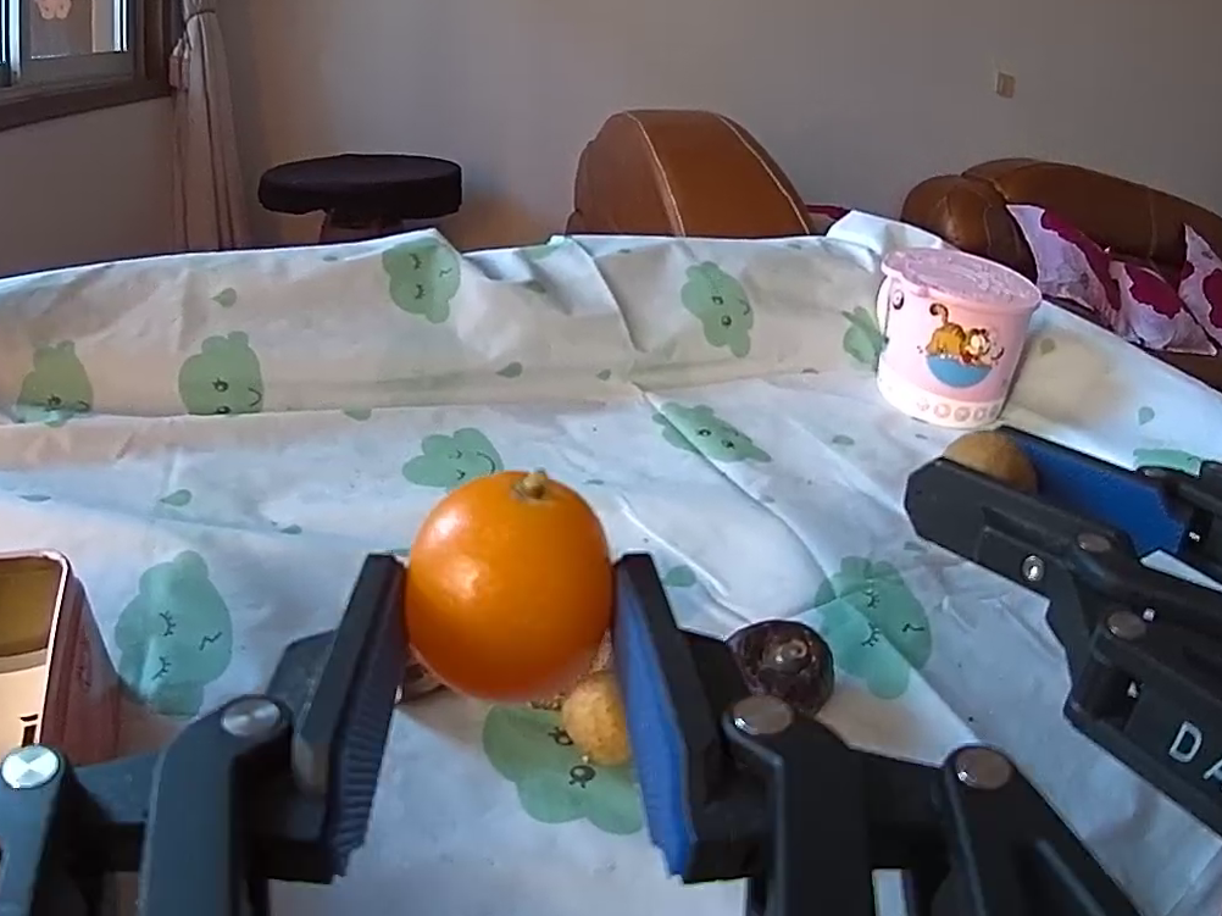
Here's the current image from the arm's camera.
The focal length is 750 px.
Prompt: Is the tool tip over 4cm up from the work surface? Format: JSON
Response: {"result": true}

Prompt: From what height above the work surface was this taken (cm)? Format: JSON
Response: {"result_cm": 17.1}

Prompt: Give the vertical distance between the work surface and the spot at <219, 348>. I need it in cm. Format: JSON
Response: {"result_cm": 3.0}

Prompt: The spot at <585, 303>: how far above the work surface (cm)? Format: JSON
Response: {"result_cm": 3.7}

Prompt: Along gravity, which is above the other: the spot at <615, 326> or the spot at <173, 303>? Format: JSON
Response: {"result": "spot at <173, 303>"}

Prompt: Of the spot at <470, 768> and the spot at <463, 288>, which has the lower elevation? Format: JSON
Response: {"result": "spot at <470, 768>"}

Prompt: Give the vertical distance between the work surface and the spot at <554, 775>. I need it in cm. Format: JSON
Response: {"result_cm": 0.0}

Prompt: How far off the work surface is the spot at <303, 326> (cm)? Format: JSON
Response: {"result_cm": 3.4}

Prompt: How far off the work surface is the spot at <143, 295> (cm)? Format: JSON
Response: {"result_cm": 5.2}

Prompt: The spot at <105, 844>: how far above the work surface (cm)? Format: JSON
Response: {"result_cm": 9.8}

